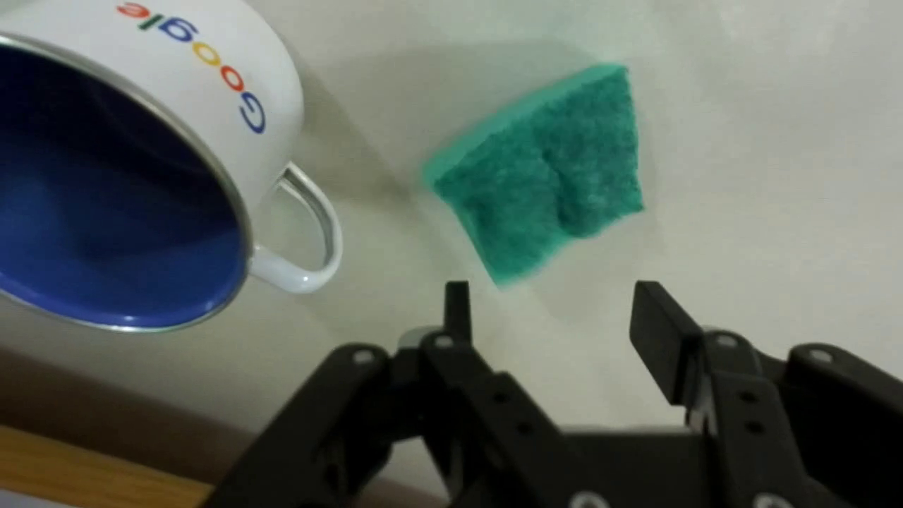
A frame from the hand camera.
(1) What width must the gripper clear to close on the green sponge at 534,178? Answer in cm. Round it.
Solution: around 8cm
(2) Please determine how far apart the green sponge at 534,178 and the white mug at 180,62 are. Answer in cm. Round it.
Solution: around 14cm
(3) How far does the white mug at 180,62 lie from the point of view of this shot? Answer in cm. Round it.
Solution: around 14cm
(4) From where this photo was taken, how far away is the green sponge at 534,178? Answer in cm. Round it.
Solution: around 22cm
